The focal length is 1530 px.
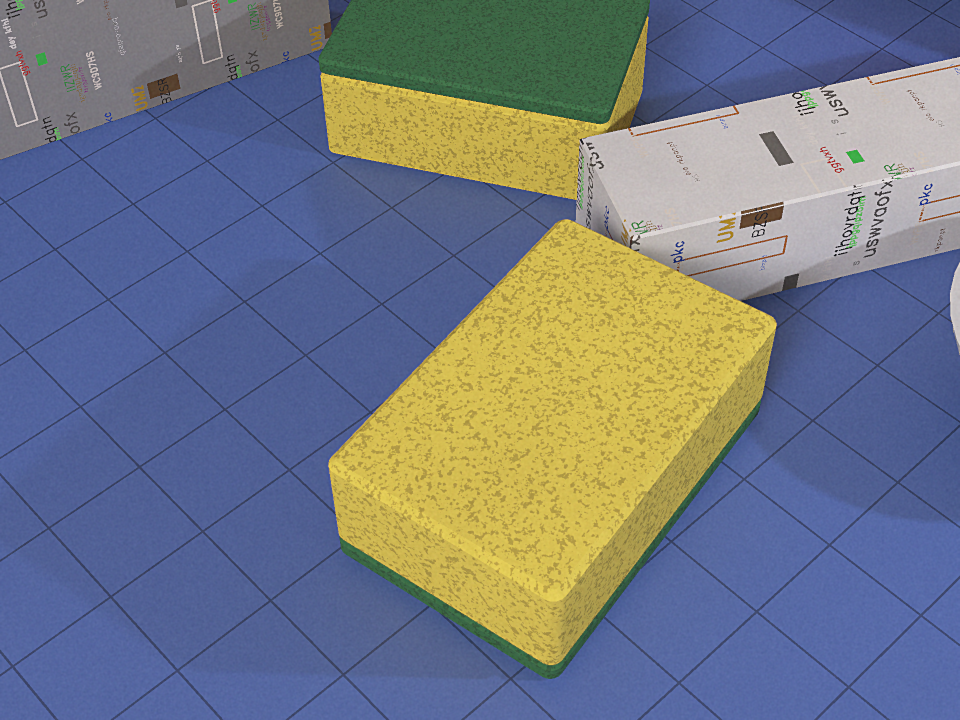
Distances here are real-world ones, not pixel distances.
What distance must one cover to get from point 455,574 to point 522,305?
0.078 m

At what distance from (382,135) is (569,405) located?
0.475 ft

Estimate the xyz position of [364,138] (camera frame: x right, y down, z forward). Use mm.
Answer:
(-37, -72, 493)

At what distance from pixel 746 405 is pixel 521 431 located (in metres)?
0.072

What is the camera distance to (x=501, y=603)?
0.365 metres

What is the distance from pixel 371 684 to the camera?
0.378 metres

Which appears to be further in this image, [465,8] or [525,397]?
[465,8]

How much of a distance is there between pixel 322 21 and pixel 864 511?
0.254 meters

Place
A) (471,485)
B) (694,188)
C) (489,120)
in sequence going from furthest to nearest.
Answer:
(489,120) > (694,188) > (471,485)

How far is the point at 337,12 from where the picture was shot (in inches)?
21.81

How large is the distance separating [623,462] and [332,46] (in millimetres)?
181

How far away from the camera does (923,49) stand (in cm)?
53.6

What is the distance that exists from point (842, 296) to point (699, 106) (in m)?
0.095

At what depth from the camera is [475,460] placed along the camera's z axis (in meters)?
0.374

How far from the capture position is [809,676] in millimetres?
378

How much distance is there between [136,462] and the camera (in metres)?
0.424

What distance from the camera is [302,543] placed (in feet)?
1.331

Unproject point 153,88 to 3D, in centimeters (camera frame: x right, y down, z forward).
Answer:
(-11.0, -9.2, 51.5)

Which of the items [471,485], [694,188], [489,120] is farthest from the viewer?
[489,120]

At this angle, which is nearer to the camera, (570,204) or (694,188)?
(694,188)

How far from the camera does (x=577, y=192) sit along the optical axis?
18.39 inches

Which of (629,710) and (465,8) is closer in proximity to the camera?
(629,710)

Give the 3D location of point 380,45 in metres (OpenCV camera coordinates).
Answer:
(-0.031, -0.098, 0.478)
